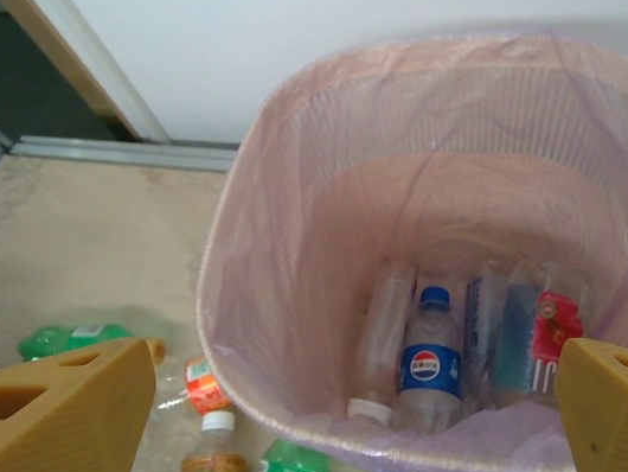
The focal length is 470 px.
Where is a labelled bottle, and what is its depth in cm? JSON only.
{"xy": [428, 401], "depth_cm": 40.3}
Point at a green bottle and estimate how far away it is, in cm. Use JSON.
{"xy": [286, 460], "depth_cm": 39.6}
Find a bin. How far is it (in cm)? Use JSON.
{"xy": [446, 153], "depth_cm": 37.4}
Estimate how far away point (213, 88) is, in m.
0.704
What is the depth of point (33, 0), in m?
0.642
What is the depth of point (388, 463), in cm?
17.4
